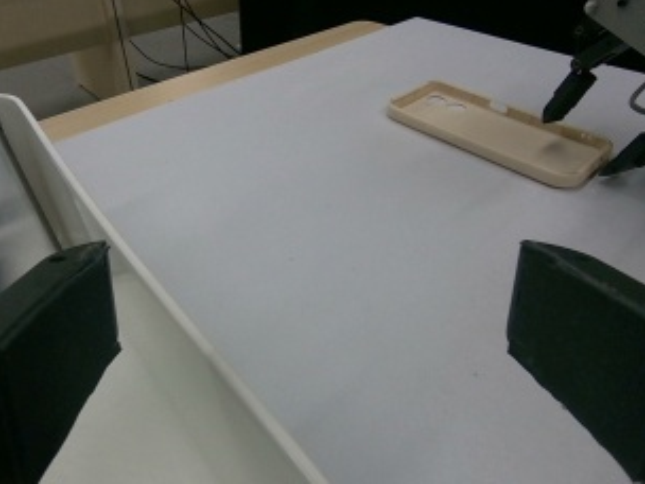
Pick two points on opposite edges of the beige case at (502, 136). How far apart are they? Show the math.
Real size ~ 17.4 cm
Endpoints: (393, 98), (598, 169)
Size in pixels = sqrt((598 - 393)**2 + (169 - 98)**2) = 217 px
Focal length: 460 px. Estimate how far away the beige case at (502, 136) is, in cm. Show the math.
Distance = focal length * real size / size in pixels = 460 * 17.4 / 217 = 36.9 cm
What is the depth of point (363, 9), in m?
1.324
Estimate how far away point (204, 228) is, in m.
0.308
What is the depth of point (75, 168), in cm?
36.5
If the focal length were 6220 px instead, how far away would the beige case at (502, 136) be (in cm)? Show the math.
Distance = focal length * real size / size in pixels = 6220 * 17.4 / 217 = 498.7 cm
